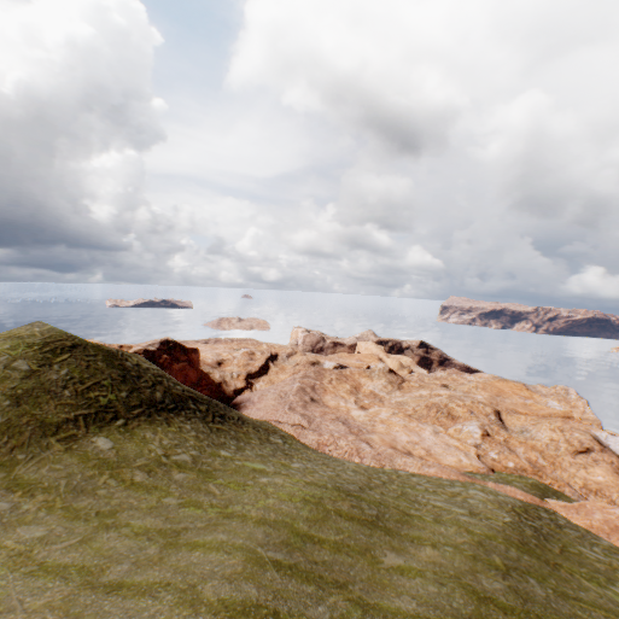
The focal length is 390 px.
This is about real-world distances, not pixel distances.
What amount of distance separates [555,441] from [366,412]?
1909cm

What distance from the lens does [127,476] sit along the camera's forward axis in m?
18.5

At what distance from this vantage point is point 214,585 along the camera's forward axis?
32.3 feet

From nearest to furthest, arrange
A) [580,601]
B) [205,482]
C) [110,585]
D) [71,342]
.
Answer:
[110,585] < [580,601] < [205,482] < [71,342]

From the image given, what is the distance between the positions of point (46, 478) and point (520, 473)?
3512cm

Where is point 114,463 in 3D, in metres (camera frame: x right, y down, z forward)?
(-9.45, 7.48, 19.09)

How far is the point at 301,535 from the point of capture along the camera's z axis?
1455 centimetres

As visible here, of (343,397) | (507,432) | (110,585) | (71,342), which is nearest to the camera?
(110,585)

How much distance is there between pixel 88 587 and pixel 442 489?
21660 millimetres

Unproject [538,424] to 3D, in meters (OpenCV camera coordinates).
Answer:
(24.83, 12.49, 42.99)

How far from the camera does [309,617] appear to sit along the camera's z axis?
30.2 ft

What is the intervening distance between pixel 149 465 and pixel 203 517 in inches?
238

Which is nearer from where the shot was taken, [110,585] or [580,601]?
[110,585]

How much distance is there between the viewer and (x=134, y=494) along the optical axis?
55.6 feet

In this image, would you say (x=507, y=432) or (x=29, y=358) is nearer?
(x=29, y=358)

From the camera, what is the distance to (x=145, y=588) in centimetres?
981

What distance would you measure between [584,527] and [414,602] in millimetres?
18990

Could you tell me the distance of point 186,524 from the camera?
14670 millimetres

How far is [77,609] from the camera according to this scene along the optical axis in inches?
340

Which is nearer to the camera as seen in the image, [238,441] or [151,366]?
[238,441]

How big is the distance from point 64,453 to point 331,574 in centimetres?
1400

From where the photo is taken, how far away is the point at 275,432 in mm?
36098

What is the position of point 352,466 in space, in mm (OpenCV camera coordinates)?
(3191, 11631, 29393)
